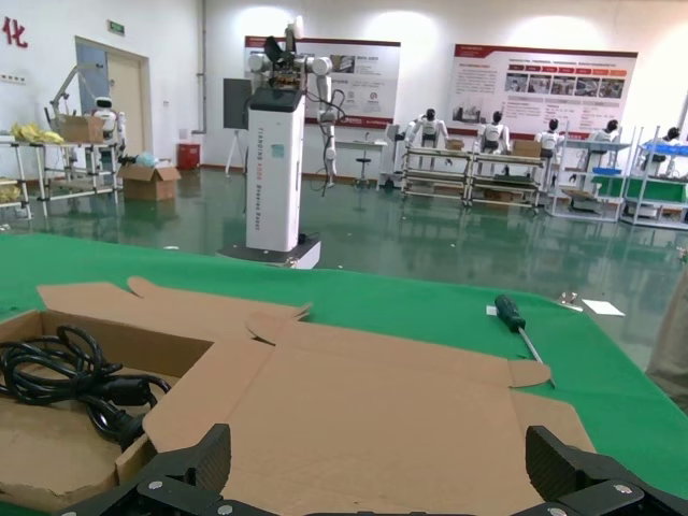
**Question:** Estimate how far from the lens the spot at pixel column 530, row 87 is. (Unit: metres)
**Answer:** Close to 5.960 m.

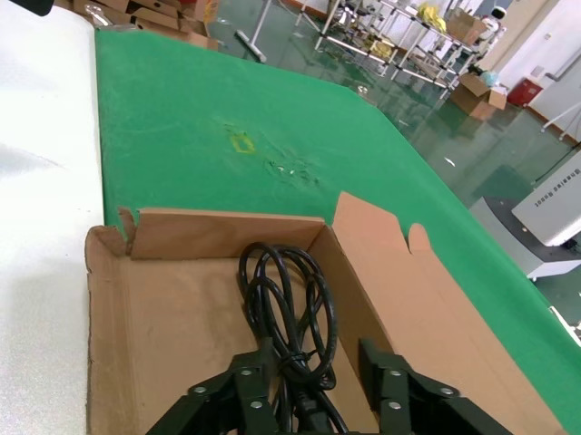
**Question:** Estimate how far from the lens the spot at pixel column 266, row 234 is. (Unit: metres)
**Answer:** Close to 0.327 m.

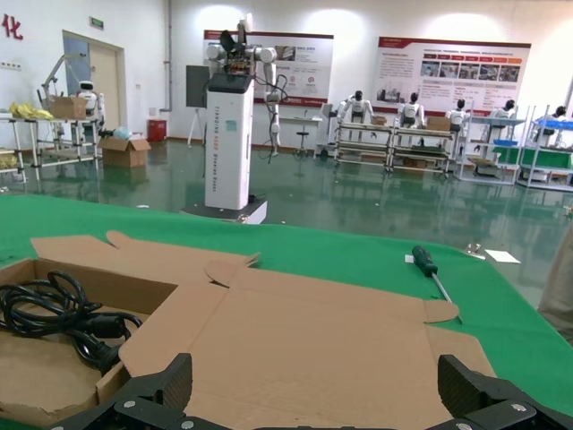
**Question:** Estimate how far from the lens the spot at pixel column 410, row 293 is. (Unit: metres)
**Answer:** Close to 0.569 m.

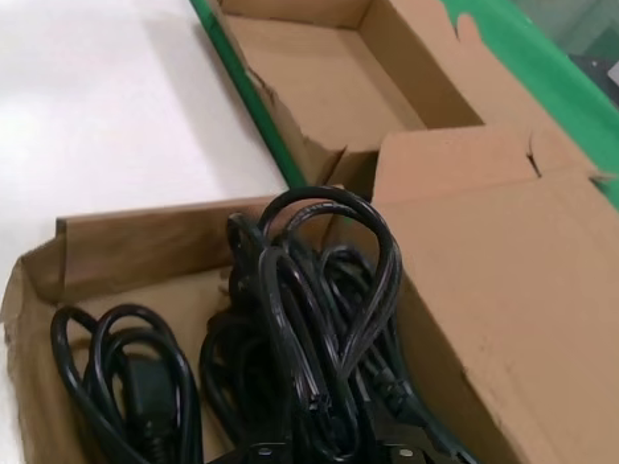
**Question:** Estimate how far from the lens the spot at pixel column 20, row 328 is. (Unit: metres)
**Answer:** Close to 0.239 m.

